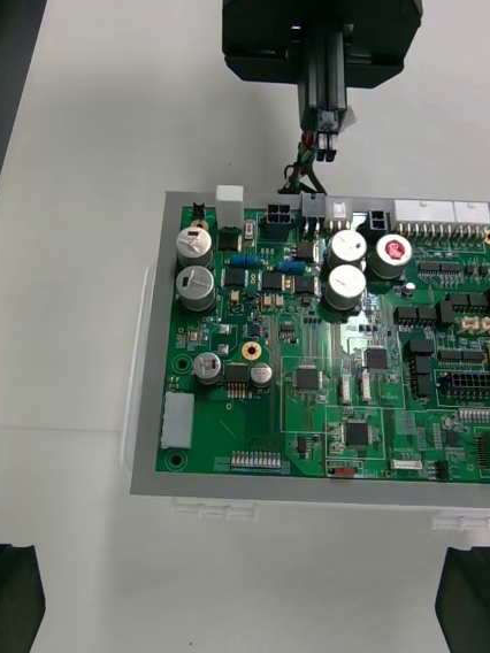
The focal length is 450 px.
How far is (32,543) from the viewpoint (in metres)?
0.326

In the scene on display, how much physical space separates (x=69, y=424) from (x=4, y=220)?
0.213 meters

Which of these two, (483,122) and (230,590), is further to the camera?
(483,122)

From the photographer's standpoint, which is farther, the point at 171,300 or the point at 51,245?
the point at 51,245

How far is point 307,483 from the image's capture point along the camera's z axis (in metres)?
0.195

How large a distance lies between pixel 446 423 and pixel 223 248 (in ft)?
0.451

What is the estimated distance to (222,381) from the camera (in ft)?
0.692

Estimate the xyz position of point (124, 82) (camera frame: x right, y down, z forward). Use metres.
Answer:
(-0.131, -0.267, 0.499)

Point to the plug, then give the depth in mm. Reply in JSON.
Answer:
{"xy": [327, 121], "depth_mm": 254}

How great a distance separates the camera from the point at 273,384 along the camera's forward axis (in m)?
0.211

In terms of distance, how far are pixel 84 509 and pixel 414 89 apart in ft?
1.736

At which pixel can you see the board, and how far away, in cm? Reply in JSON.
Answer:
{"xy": [345, 342], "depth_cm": 21.8}

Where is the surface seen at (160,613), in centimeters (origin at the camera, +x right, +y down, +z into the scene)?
(-6.0, 20.3, 31.0)

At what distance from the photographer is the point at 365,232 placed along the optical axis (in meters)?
0.235

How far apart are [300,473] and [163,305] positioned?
4.10 inches

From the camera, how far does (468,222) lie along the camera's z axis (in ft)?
0.764

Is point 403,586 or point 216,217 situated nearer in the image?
point 216,217

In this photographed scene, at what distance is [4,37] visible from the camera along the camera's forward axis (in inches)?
62.66

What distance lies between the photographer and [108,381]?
14.67 inches
